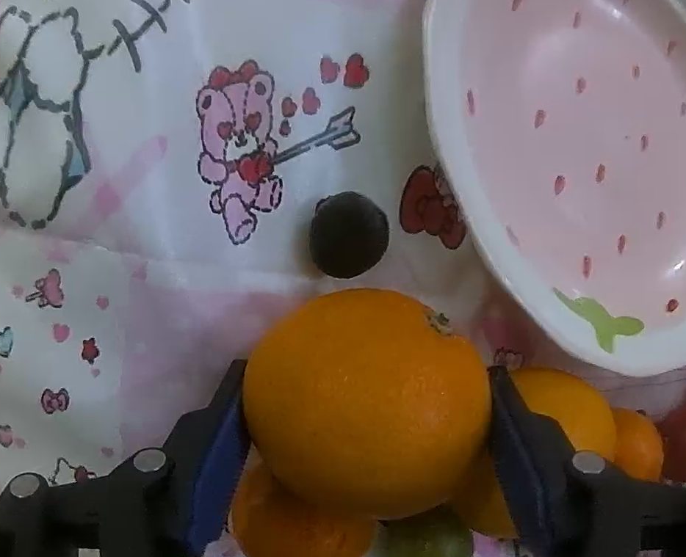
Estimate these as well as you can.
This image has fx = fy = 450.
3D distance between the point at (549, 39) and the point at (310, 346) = 6.3 in
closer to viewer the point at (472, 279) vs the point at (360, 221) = the point at (360, 221)
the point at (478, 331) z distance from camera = 6.0 in
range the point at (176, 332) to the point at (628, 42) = 9.0 in
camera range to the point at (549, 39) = 6.2 in
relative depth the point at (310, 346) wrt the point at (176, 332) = -1.1 in
